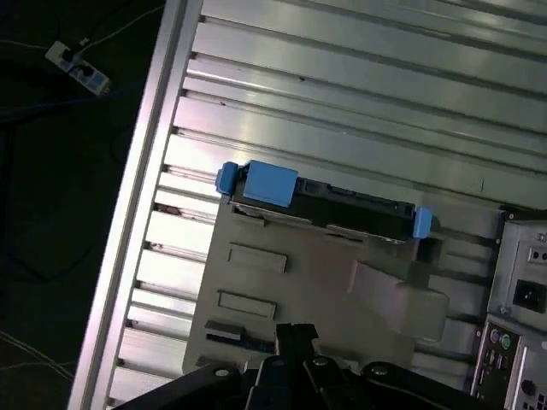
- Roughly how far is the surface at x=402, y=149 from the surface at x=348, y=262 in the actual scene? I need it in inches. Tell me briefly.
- The straight-line distance between the surface at x=402, y=149 and the surface at x=348, y=262 is 5.0 inches.
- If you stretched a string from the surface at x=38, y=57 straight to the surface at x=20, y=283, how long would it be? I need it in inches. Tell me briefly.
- Taking depth into account, the surface at x=38, y=57 and the surface at x=20, y=283 are 30.5 inches apart.
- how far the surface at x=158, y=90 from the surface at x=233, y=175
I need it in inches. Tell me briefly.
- The distance of the surface at x=158, y=90 from the surface at x=233, y=175 is about 8.5 inches.
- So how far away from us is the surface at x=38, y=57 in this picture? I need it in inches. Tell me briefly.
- The surface at x=38, y=57 lies at roughly 45.5 inches from the camera.
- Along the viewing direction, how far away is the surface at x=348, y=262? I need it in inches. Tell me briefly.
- Measured from the camera, the surface at x=348, y=262 is 13.0 inches away.
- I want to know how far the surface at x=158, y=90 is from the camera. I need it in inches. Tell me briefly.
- The depth of the surface at x=158, y=90 is 13.5 inches.
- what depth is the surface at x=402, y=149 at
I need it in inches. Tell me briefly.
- Seen from the camera, the surface at x=402, y=149 lies at a depth of 13.5 inches.
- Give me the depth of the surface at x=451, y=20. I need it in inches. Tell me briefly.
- From where the picture was taken, the surface at x=451, y=20 is about 13.6 inches away.
